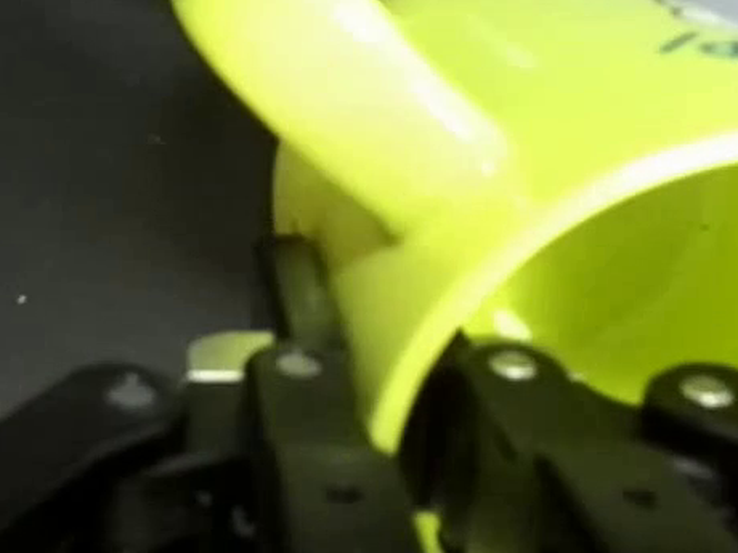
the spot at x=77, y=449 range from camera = 0.11 meters
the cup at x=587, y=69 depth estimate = 0.15 meters
